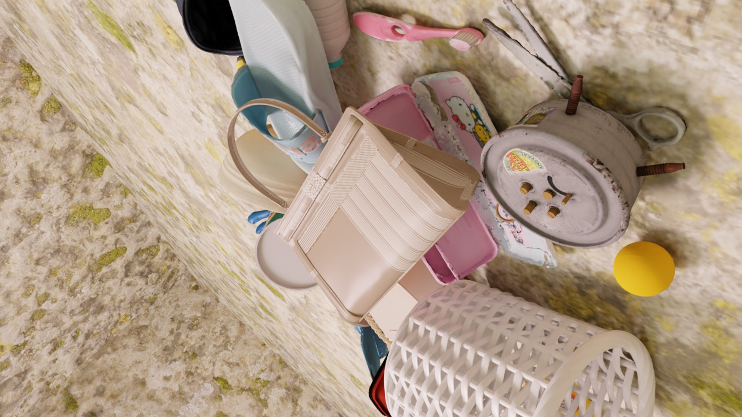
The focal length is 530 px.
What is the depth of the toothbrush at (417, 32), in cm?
41.5
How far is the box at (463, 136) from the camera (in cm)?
46.9
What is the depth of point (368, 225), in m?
0.426
